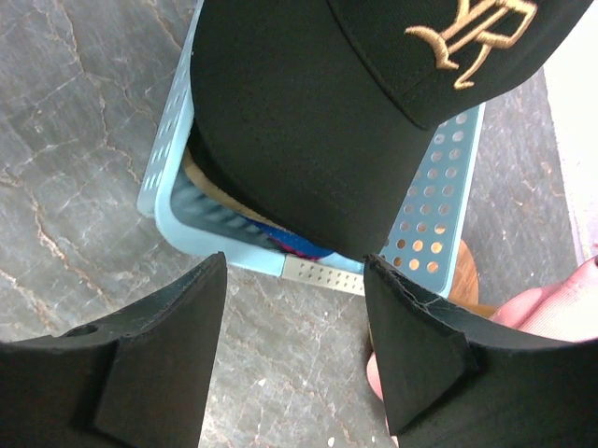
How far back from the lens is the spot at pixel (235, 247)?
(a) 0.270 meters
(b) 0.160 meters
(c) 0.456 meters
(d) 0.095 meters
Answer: b
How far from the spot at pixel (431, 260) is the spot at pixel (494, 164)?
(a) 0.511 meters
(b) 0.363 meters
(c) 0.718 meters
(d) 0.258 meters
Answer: d
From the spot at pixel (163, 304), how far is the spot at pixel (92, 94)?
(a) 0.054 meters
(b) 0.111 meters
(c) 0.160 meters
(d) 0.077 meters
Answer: c
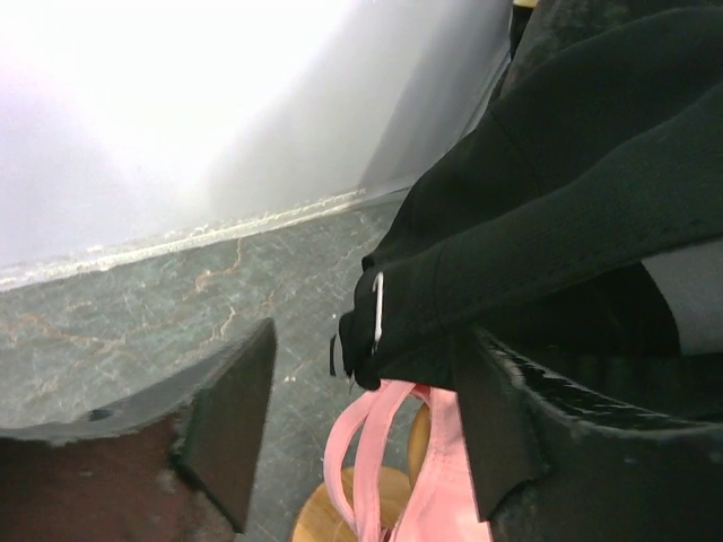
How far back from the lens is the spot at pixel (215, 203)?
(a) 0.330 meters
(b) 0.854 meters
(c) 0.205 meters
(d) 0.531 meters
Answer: d
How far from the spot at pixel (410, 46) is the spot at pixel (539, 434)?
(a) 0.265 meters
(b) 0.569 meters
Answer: b
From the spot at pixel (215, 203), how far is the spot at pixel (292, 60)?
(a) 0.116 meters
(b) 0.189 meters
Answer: b
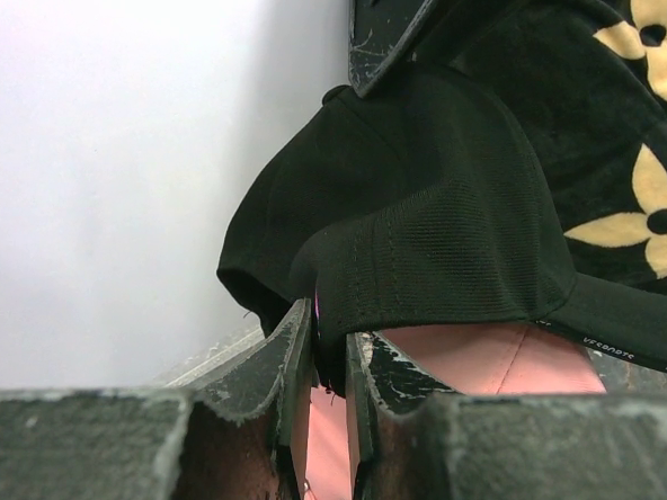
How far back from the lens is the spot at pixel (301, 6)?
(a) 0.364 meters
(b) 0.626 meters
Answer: b
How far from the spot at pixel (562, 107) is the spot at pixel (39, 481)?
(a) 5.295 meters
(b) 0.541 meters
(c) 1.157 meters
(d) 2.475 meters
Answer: b
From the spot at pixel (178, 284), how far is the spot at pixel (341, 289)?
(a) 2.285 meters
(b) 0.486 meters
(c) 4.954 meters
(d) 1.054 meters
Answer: b
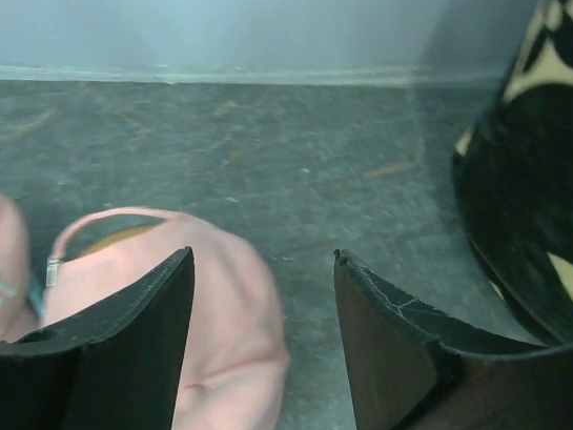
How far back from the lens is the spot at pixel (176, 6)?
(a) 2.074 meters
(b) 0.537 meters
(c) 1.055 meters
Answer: b
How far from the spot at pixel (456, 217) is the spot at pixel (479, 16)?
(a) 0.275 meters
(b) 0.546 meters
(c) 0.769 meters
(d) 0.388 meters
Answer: a
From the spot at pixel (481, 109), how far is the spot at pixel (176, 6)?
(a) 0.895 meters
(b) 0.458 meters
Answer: b
